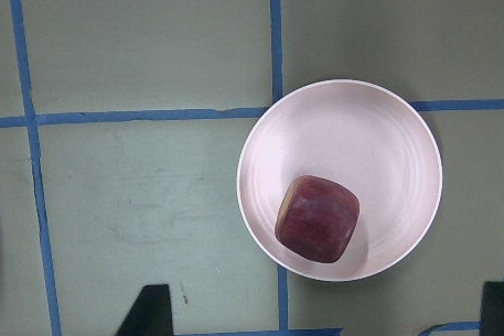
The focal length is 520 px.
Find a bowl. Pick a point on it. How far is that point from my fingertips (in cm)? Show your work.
Where the fingertips would meet: at (325, 295), depth ≈ 15.9 cm
Bowl: at (346, 131), depth ≈ 50.7 cm
Forward = object depth - fingertip depth = 50.7 - 15.9 = 34.8 cm
Right of the fingertips ≈ 4.6 cm
Down from the fingertips ≈ -7.7 cm
Straight-line distance = √(forward² + right² + down²) = √(34.8² + 4.6² + (-7.7)²) = 35.9 cm
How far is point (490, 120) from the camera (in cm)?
51.2
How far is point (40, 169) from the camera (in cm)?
50.7
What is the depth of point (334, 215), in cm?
44.6
